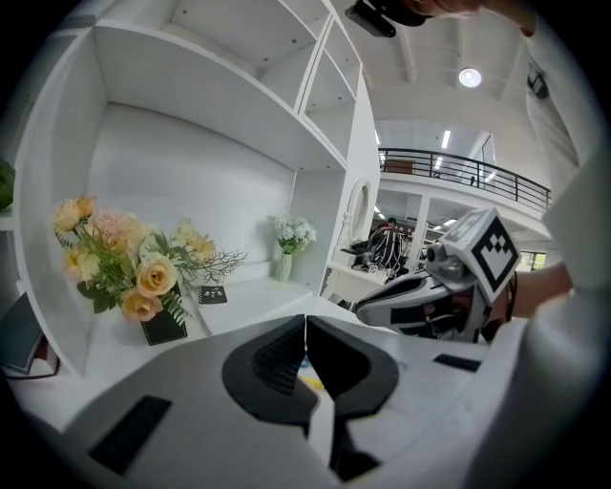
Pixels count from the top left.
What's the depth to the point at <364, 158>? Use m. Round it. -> 1.30 m
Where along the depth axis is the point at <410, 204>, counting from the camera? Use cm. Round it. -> 372 cm
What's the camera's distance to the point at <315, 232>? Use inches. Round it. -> 21 in
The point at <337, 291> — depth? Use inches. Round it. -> 44 in
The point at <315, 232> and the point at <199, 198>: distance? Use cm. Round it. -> 41 cm
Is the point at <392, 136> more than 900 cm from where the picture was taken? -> No
